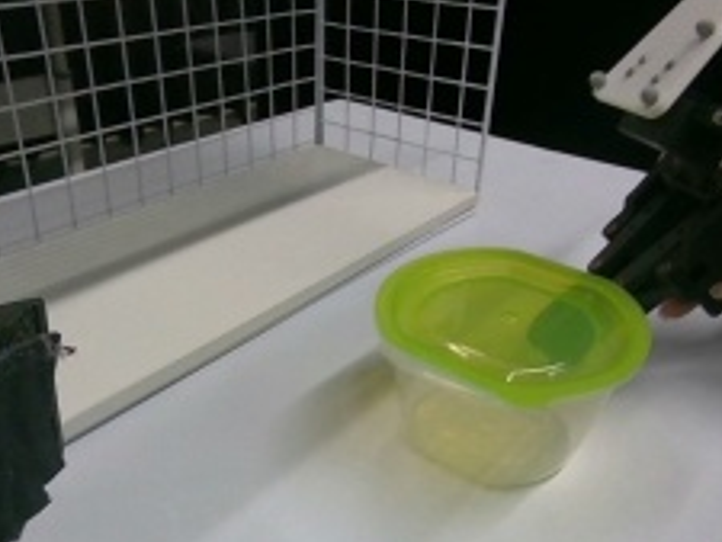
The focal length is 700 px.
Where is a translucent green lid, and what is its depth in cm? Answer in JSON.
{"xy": [511, 322], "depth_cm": 29.1}
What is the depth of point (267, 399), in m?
0.316
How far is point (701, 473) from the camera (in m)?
0.285
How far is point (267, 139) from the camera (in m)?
0.596
